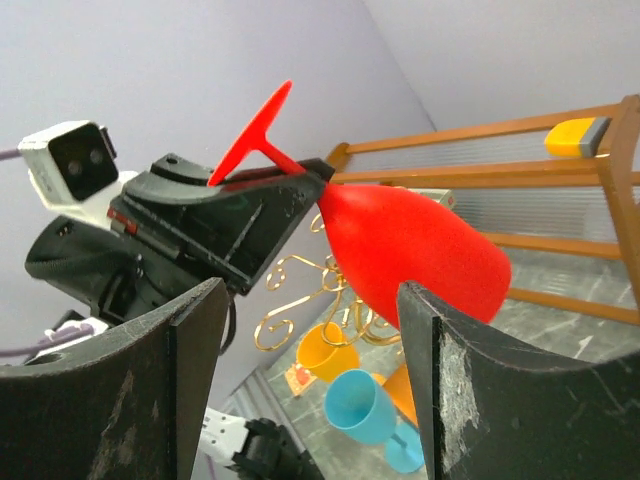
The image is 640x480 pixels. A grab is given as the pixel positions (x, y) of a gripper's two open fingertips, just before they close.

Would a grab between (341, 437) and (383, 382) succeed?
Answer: Yes

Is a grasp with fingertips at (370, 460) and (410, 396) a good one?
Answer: No

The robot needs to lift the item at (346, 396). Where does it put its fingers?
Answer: [[339, 435], [381, 380]]

